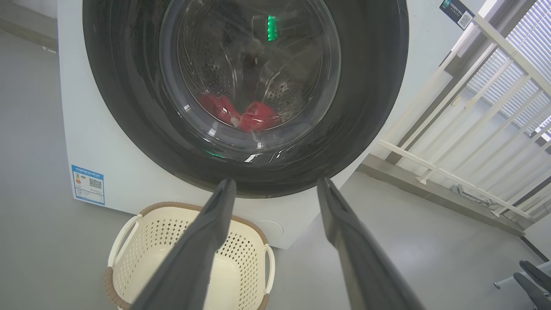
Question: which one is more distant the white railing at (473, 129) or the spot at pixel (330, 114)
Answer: the white railing at (473, 129)

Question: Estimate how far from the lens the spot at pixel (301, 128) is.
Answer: 42.5 centimetres

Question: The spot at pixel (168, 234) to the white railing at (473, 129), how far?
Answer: 186.2 centimetres

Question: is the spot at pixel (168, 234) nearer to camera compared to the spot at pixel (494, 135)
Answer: yes

